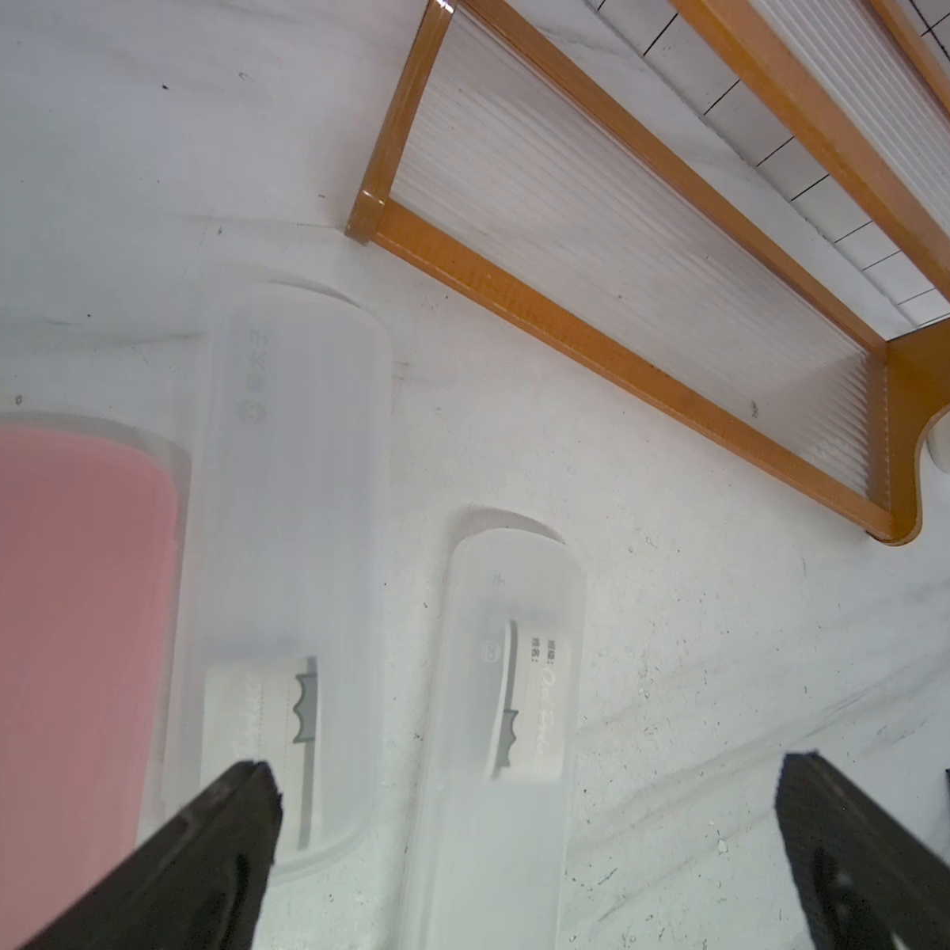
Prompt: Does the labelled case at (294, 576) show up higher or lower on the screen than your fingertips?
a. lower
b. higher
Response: b. higher

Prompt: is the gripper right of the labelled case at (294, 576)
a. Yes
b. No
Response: a. Yes

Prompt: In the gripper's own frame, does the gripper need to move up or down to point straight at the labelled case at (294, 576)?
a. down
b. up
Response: a. down

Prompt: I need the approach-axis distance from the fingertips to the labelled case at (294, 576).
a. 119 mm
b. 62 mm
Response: a. 119 mm

